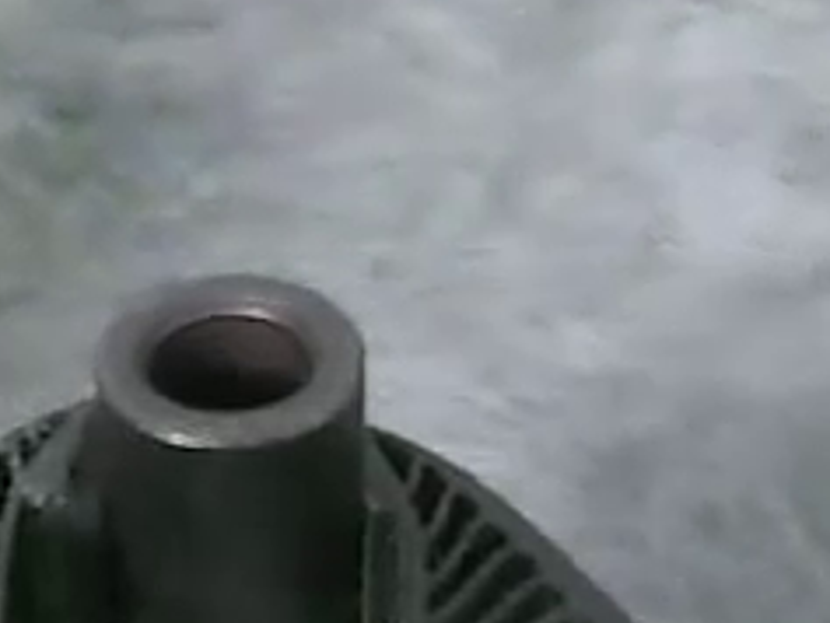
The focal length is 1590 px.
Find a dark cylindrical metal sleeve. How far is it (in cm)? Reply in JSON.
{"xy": [218, 453], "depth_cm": 10.7}
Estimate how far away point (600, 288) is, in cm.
25.0
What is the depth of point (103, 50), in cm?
27.8
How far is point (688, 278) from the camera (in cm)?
25.0
